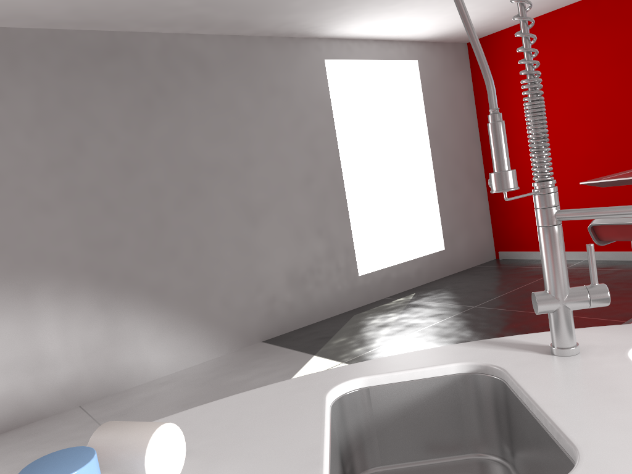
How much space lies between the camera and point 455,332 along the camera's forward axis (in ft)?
13.4

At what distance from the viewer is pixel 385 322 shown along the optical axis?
4668 mm

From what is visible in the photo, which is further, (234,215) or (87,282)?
(234,215)

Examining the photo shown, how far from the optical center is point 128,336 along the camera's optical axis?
403 cm

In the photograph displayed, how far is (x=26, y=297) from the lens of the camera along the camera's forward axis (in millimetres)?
3641

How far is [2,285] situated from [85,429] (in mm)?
1080

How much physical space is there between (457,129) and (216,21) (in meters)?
3.22

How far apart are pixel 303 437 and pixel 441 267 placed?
215 inches

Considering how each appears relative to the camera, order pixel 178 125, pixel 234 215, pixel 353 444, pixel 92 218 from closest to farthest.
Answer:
pixel 353 444, pixel 92 218, pixel 178 125, pixel 234 215

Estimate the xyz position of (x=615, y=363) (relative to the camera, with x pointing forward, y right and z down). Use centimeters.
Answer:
(91, 49, 21)

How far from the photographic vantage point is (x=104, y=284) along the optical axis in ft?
12.9

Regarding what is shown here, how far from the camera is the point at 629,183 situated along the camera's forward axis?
3.19m

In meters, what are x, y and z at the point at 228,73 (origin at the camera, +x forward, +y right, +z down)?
(4.57, -0.73, -1.37)

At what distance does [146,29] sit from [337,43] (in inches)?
75.5

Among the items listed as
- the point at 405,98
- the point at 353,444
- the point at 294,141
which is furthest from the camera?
the point at 405,98

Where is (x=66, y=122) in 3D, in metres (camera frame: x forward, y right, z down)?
(3.81, -1.73, -0.80)

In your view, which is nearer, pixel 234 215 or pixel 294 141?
pixel 234 215

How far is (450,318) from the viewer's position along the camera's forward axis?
14.7 feet

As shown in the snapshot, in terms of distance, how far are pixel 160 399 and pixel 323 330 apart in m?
1.55

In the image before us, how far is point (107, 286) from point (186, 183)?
0.99 m

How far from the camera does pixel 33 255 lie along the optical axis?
3.67m

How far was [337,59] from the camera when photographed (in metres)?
5.27

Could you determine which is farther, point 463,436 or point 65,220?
point 65,220
